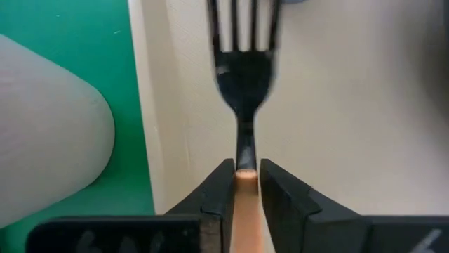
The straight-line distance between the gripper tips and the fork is 4.7 cm.
